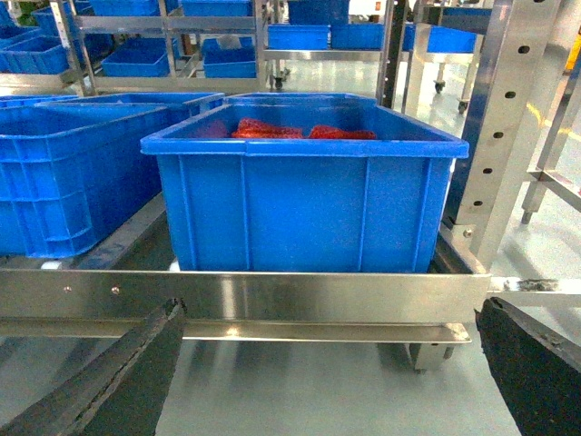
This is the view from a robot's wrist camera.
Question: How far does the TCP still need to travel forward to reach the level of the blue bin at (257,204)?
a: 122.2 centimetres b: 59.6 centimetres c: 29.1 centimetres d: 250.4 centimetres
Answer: c

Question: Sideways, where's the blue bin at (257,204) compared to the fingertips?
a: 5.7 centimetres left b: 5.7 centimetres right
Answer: a

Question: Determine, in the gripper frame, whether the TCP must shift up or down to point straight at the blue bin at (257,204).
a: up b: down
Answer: b

